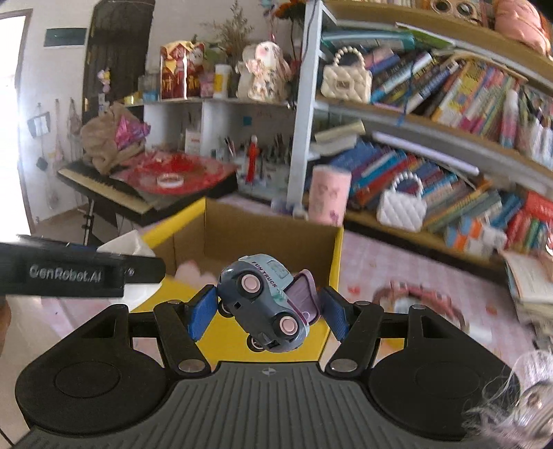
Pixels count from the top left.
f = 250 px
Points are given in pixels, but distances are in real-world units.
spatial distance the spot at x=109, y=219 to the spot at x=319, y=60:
166.7cm
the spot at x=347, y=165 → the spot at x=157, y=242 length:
55.4cm
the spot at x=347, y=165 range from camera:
68.4cm
